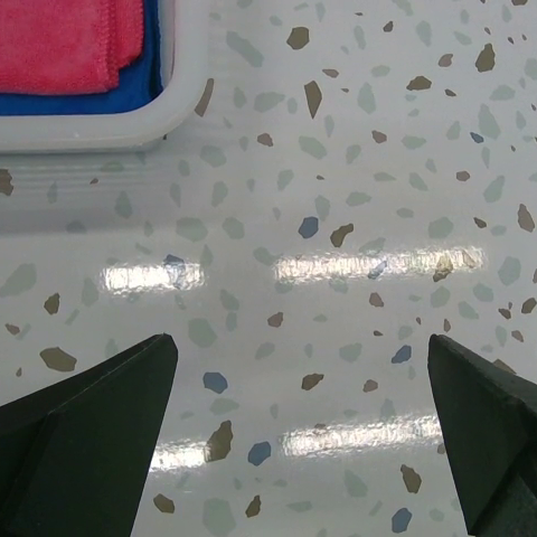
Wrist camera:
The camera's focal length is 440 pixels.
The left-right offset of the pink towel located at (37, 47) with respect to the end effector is 0.150 m to the left.
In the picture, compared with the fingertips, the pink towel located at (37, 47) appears higher.
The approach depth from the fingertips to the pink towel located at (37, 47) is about 0.174 m.
